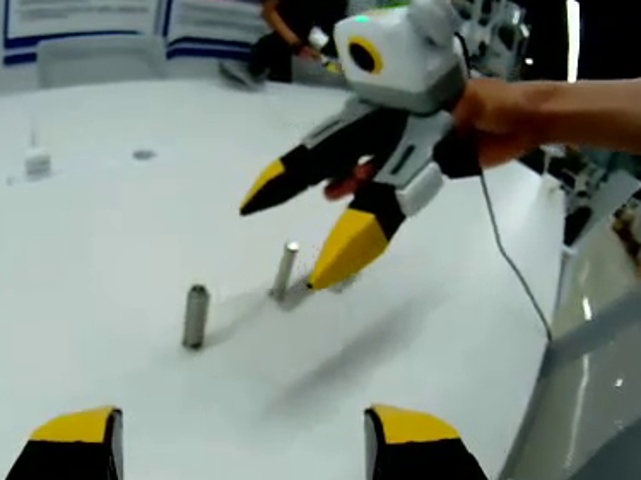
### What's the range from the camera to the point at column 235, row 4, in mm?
around 2099 millimetres

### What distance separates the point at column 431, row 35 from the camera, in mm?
around 182 millimetres

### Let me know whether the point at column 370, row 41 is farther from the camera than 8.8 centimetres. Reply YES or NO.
YES

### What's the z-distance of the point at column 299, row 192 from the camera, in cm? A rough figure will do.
around 27 centimetres

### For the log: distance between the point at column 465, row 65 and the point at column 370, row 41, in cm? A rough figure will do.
around 7 centimetres

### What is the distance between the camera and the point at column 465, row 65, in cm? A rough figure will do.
around 21 centimetres

